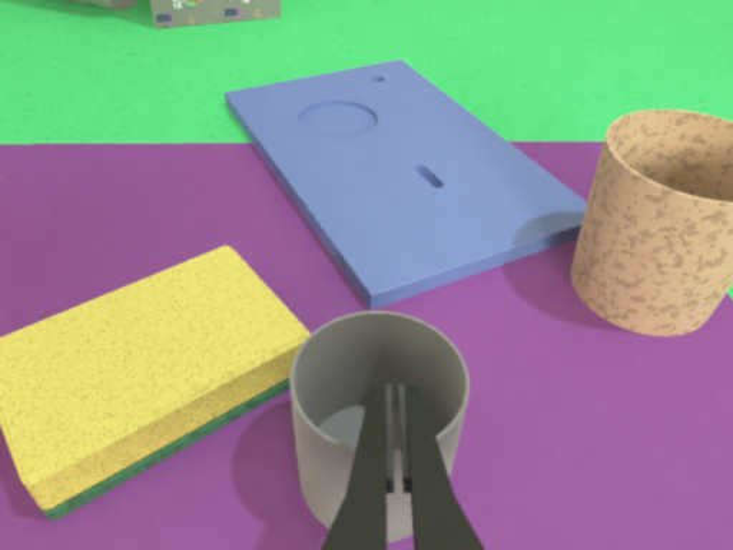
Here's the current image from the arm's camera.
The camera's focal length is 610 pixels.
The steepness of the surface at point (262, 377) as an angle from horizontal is 90°.
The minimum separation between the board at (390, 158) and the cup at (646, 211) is 8 mm.
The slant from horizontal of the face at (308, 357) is 89°.
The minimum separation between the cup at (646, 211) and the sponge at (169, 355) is 122 mm.
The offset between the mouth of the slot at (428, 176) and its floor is 5 mm.
